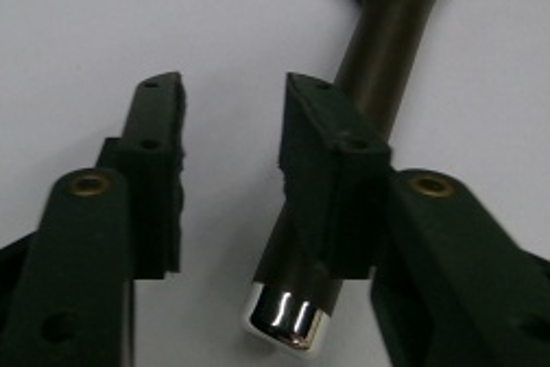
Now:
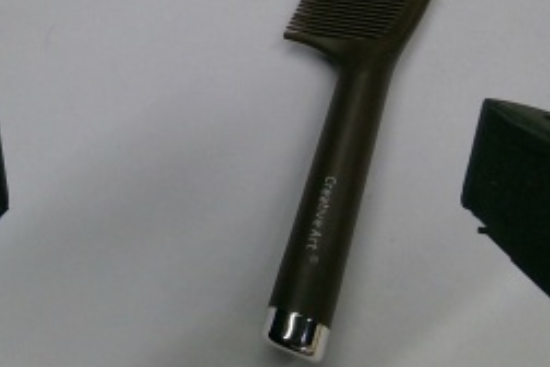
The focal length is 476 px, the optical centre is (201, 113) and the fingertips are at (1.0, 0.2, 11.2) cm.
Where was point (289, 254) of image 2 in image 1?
[284, 217]
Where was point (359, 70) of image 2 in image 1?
[391, 1]
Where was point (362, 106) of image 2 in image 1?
[393, 43]
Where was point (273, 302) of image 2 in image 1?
[260, 277]
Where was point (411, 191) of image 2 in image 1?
[441, 152]
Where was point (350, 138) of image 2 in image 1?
[375, 81]
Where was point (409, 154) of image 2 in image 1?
[441, 108]
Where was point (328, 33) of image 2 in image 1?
out of view
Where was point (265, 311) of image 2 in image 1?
[247, 287]
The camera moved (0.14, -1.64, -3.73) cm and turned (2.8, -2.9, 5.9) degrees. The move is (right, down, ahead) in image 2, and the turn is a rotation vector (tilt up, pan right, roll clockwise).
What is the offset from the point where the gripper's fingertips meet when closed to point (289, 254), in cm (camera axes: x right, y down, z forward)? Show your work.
Match in image 1: (284, 217)
Lens distortion: small
Corrected for the turn = (284, 217) rotated by (-2.8, 2.9, -5.9) degrees = (322, 232)
Parallax in x = 322 - 289 = 33 px
Pixels from centre = 322 - 201 = 121 px
Depth = (focal length * move right - pixels from centre * move ahead) / parallax = (476 * 0.14 - 121 * (-3.73)) / 33 = (66.64 - (-451.33)) / 33 = 517.97 / 33 = 15.7 cm
Right of the camera = (x - centre x) * depth / focal length = (289 - 201) * 15.7 / 476 = 2.9 cm
Down from the camera = (y - centre y) * depth / focal length = (254 - 113) * 15.7 / 476 = 4.7 cm
Offset = (right, down, depth) - fingertips = (2.9, 4.7, 15.7) - (1.0, 0.2, 11.2) = (1.9, 4.5, 4.5) cm
Would closing now pinch that exact spot? no
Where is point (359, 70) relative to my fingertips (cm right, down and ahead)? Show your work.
Match in image 1: (391, 1)
Lens distortion: small
Corrected for the turn = (391, 1) rotated by (-2.8, 2.9, -5.9) degrees = (406, 3)
Parallax in y = 3 - 70 = -67 px
Pixels from centre = 3 - 113 = -110 px
Depth = (focal length * move down - pixels from centre * move ahead) / parallax = (476 * (-1.64) - (-110) * (-3.73)) / (-67) = (-780.64 - 410.3) / (-67) = -1190.94 / (-67) = 17.8 cm
Right of the camera = (x - centre x) * depth / focal length = (359 - 201) * 17.8 / 476 = 5.9 cm
Down from the camera = (y - centre y) * depth / focal length = (70 - 113) * 17.8 / 476 = -1.6 cm
Offset = (right, down, depth) - fingertips = (5.9, -1.6, 17.8) - (1.0, 0.2, 11.2) = (4.9, -1.8, 6.6) cm
Would closing now pinch that exact spot? no
